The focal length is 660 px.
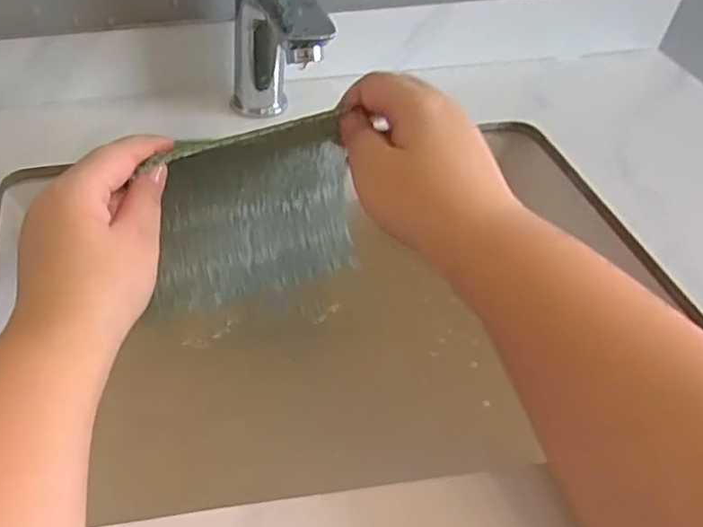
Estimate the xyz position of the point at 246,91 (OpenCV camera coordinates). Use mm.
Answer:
(-92, -148, 563)

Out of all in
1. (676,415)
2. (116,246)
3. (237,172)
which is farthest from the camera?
(237,172)

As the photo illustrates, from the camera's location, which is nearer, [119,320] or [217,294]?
[119,320]

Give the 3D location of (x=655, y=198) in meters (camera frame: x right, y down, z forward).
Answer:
(0.211, -0.046, 0.537)

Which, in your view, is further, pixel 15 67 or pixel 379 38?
pixel 379 38

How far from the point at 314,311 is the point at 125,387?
155 millimetres

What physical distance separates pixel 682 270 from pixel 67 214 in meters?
0.398

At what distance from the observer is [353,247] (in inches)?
21.72

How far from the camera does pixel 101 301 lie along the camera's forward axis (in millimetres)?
323

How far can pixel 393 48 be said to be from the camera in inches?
25.78

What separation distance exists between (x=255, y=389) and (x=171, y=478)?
0.088 meters

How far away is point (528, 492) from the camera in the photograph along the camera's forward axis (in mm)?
350

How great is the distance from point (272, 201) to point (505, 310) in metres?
0.222

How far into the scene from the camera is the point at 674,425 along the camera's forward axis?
0.304 m

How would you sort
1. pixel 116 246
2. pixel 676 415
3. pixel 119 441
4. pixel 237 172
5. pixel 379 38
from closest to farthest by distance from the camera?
pixel 676 415
pixel 116 246
pixel 119 441
pixel 237 172
pixel 379 38

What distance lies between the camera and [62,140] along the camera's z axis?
51.6 centimetres

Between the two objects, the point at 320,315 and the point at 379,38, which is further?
the point at 379,38

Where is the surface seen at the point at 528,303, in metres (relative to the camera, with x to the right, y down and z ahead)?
(0.082, 0.020, 0.350)

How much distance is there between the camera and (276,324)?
502 mm

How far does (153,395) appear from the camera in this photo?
0.461m

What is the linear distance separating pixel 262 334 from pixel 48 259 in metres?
0.204

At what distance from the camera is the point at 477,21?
2.158 feet

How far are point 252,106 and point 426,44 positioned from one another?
0.187 metres
